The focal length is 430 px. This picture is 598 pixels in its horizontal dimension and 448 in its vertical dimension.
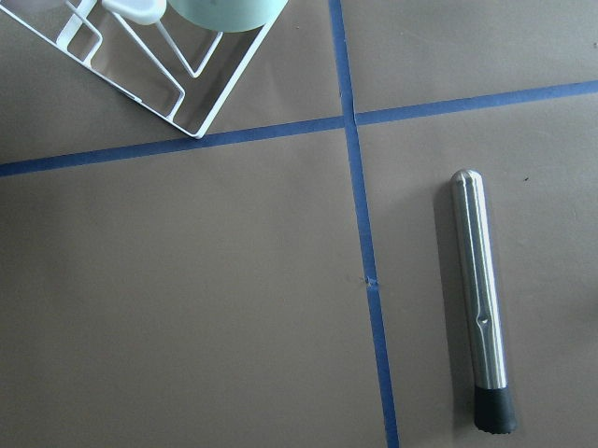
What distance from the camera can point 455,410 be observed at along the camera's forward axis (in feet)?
1.19

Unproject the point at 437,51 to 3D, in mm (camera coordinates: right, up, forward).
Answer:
(111, 141, 349)

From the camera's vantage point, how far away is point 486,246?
0.34m

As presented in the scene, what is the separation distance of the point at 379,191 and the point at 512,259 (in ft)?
0.41

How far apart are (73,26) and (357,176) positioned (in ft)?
0.84

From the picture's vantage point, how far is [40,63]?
34.7 centimetres

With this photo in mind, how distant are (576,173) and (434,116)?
12.7cm

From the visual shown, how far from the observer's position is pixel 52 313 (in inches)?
14.04

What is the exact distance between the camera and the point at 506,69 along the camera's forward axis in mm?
350

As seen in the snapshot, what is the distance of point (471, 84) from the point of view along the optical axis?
1.149 feet

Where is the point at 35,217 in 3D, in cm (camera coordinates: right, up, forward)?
(-21.4, 0.7, 35.3)

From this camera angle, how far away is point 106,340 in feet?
1.18

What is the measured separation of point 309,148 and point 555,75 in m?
0.21

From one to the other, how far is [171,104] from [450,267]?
262 millimetres

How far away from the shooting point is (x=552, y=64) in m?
0.35

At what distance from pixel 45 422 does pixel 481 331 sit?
1.198 feet

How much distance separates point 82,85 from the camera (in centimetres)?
34.8

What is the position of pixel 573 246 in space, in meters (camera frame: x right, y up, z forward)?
(0.226, -0.017, 0.357)
